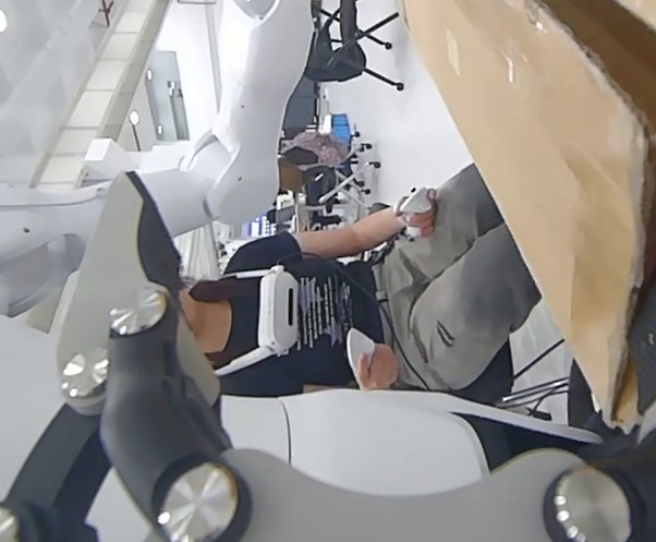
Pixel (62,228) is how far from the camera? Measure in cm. ~58.9 cm
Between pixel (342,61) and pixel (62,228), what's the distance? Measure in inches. ~112.4 in
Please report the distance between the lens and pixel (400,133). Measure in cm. ~328.0 cm
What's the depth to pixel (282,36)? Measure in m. ~0.536 m
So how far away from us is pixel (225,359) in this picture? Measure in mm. ~1164 mm
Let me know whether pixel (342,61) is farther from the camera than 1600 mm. Yep
